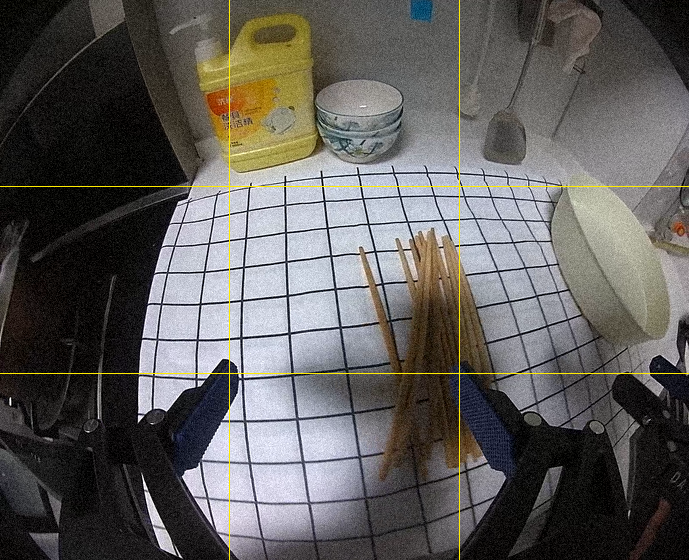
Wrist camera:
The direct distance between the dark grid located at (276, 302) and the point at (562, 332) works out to 33.6 centimeters.
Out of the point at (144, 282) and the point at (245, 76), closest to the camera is the point at (245, 76).
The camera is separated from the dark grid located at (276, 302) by 25.5 centimeters.
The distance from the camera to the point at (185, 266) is 26.5 centimeters.
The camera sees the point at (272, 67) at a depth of 21.4 centimeters.
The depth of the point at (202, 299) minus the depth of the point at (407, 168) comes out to -7.7 centimeters.
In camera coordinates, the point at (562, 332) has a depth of 23.8 centimeters.
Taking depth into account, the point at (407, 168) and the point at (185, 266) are 30.9 centimeters apart.
